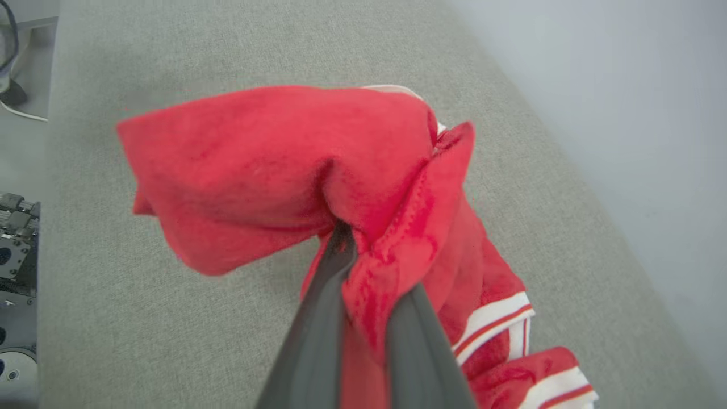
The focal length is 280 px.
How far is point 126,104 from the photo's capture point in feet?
0.789

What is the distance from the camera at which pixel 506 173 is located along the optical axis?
0.884 ft

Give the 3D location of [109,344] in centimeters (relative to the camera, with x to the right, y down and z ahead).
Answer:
(-16.4, 9.3, 17.1)

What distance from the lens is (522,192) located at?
263 mm

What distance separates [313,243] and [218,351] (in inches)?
3.55

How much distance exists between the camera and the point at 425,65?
31.9 centimetres

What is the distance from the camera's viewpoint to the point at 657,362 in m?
0.222

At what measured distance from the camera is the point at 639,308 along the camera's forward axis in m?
0.242

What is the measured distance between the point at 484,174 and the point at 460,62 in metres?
0.166

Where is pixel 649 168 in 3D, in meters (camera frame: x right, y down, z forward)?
(0.405, -0.046, 0.374)

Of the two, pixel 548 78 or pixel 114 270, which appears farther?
pixel 548 78

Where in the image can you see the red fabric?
(272, 165)

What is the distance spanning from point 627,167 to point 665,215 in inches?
3.22

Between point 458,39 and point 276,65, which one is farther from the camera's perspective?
point 458,39

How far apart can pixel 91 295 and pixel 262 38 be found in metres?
0.269

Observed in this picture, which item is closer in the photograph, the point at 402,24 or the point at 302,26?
the point at 302,26

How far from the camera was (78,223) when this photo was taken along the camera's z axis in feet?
0.655

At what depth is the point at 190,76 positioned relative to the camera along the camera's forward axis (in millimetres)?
255
